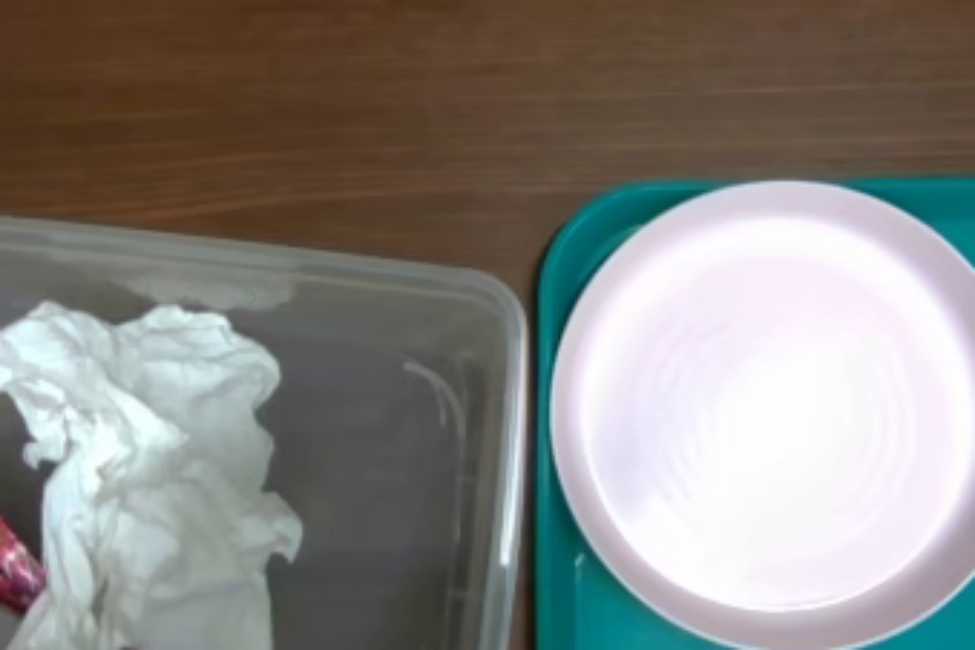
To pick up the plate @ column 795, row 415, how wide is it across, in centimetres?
Something like 18.8 cm.
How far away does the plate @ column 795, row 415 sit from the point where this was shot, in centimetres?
The depth is 38.4 cm.
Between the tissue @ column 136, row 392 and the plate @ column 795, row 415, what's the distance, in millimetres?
Close to 260 mm.
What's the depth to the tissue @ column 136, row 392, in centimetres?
34.9 cm from the camera.
